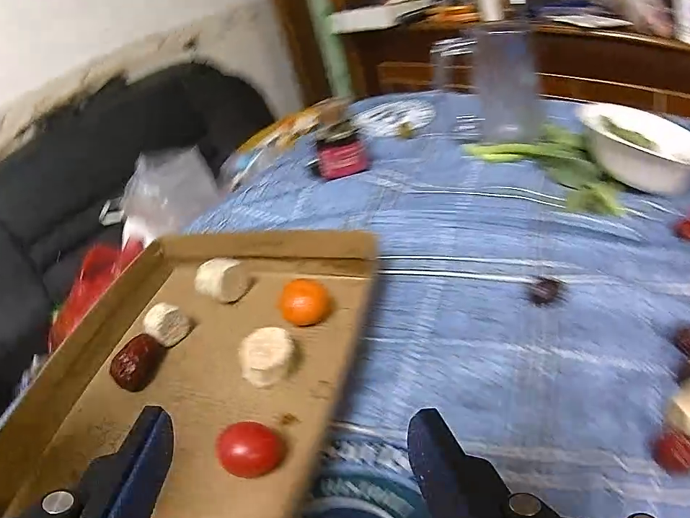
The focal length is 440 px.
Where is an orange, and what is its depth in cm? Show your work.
Position in the image: (304, 303)
Edges: (278, 302), (330, 302)
Span in the image = 330 − 278 = 52 px
Actual span ≈ 3.5 cm
Distance from the camera = focal length × actual span / span in the image = 440 × 3.5 / 52 = 29.6 cm
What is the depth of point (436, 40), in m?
0.932
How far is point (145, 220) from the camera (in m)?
0.811
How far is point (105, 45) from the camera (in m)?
1.147
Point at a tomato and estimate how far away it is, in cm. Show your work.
Position in the image: (249, 449)
Edges: (215, 449), (285, 449)
Span in the image = 285 − 215 = 70 px
Actual span ≈ 3.6 cm
Distance from the camera = focal length × actual span / span in the image = 440 × 3.6 / 70 = 22.6 cm
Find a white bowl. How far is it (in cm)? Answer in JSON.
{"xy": [657, 179], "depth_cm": 28.8}
